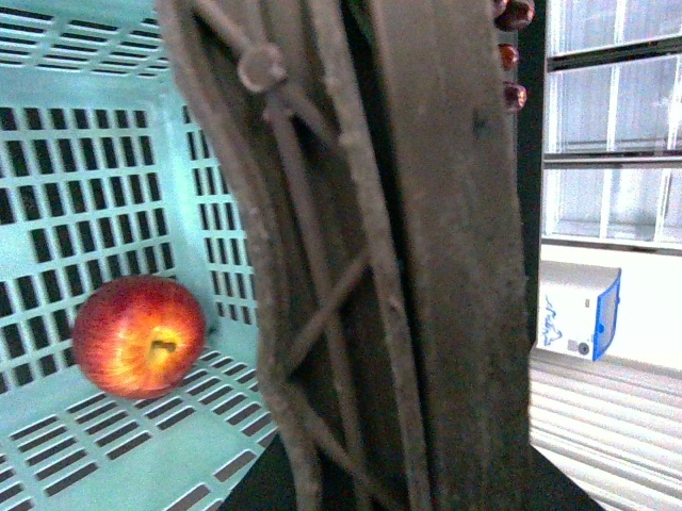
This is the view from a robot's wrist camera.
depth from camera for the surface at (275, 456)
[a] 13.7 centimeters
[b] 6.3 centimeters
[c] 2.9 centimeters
b
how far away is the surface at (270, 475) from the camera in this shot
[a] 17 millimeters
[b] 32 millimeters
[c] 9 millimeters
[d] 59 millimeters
d
